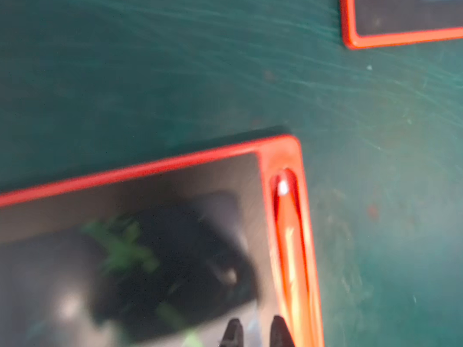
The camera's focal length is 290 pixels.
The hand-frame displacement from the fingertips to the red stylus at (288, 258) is 1.2 cm right, 0.6 cm up and 1.9 cm forward.
